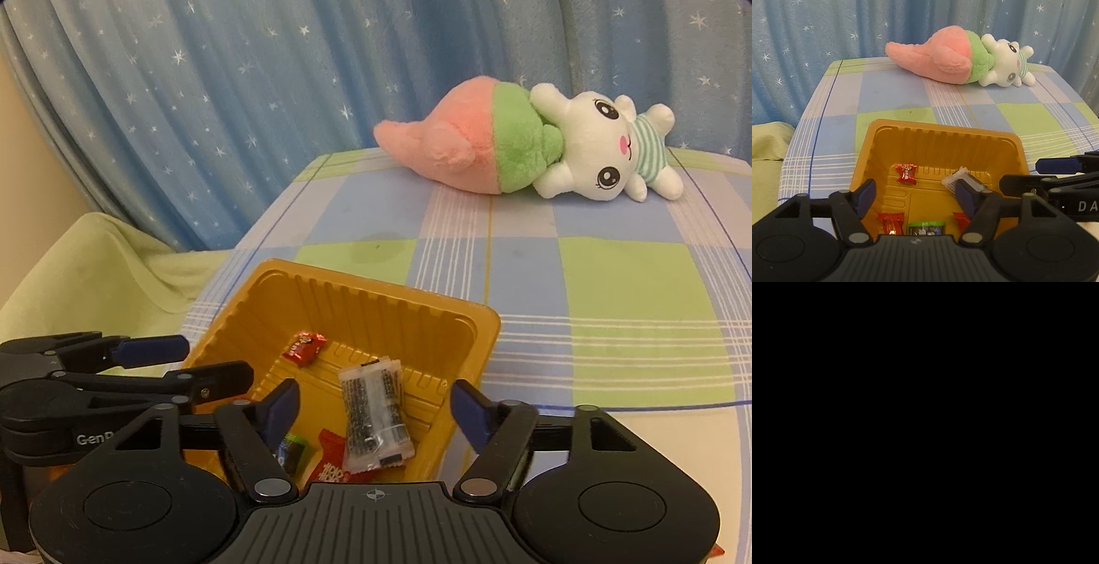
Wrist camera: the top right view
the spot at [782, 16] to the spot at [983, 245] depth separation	0.328 m
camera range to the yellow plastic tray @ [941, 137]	0.260 m
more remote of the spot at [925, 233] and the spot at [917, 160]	The spot at [917, 160]
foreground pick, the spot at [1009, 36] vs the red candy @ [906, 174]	The red candy @ [906, 174]
